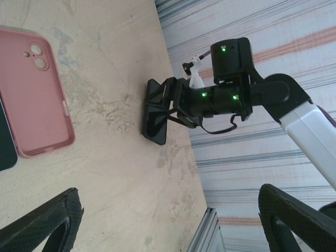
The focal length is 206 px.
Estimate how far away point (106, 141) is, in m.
0.347
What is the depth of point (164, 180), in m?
0.484
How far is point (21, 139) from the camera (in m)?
0.234
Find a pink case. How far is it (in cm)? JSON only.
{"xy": [34, 94], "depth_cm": 25.6}
